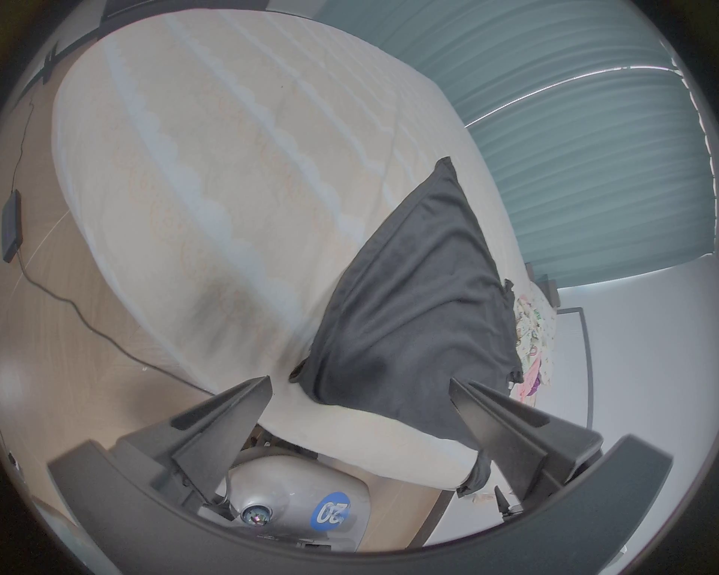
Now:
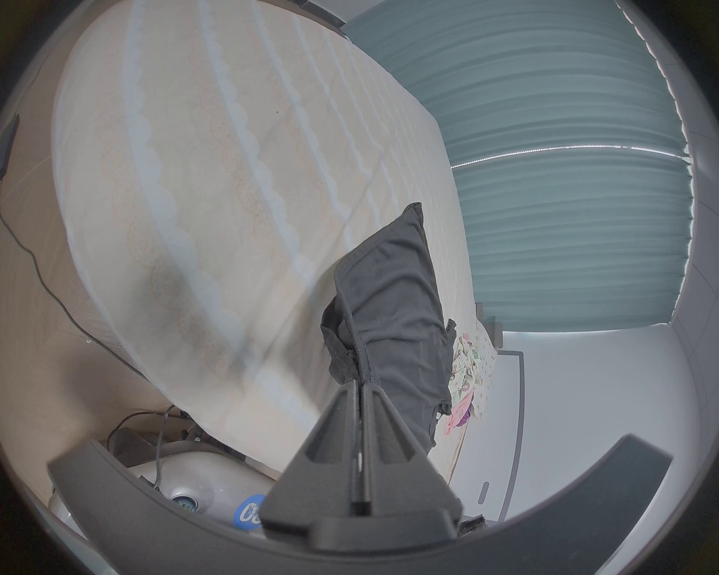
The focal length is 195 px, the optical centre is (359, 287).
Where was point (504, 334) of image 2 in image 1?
[560, 291]
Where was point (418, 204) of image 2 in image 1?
[447, 159]
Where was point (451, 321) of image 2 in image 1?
[507, 281]
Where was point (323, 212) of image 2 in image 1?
[356, 170]
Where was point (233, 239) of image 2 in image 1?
[268, 202]
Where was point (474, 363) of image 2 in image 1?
[538, 324]
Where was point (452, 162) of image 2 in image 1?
[464, 121]
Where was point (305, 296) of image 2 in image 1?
[358, 256]
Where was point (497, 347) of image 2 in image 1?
[555, 306]
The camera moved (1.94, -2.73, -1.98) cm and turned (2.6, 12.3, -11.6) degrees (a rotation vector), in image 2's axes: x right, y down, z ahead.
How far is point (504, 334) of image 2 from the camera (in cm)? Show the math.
In image 1: (560, 291)
Lens distortion: too large to triangulate
Depth ≈ 177.3 cm
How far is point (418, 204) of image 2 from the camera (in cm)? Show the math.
In image 1: (447, 159)
Lens distortion: too large to triangulate
Depth ≈ 36.9 cm
